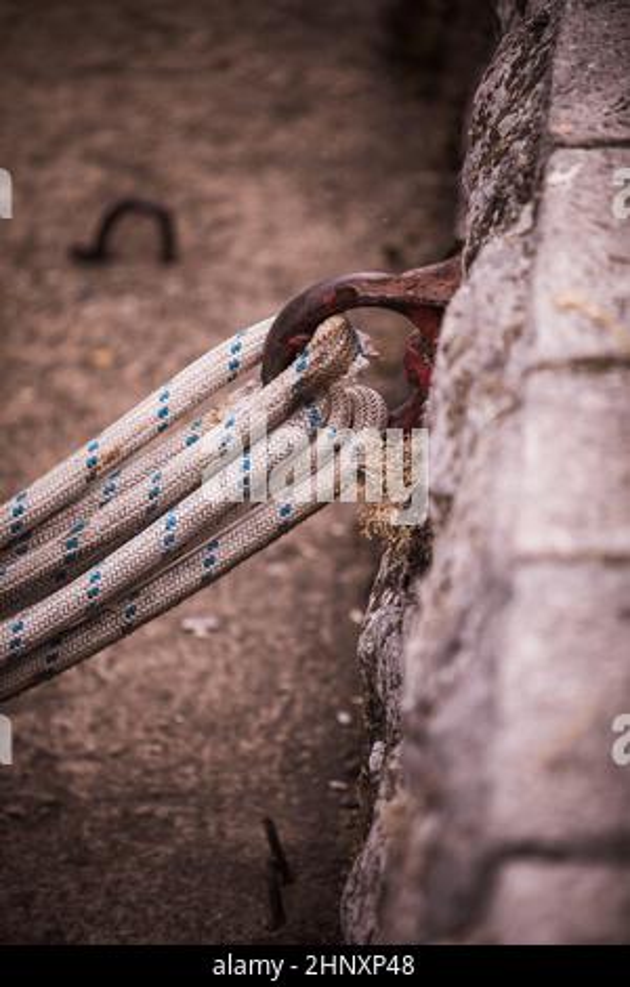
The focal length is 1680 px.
To grasp the corroded metal anchor seen at <381, 295>, the gripper must open about four inches.
The corroded metal anchor seen at <381, 295> is at a depth of forty-seven inches.
